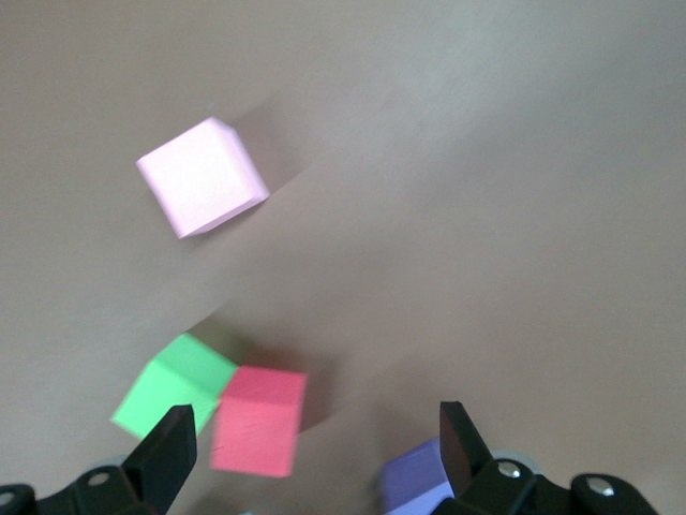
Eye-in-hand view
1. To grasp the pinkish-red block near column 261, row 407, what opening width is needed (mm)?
Roughly 66 millimetres.
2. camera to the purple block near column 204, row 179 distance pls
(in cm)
28.9 centimetres from the camera.
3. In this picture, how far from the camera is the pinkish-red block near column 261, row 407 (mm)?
It's about 318 millimetres away.
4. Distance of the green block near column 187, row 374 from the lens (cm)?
That's 32.2 centimetres.
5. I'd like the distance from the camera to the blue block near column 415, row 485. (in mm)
Around 342 millimetres.
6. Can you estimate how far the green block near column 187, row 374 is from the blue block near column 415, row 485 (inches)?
They're about 8.1 inches apart.
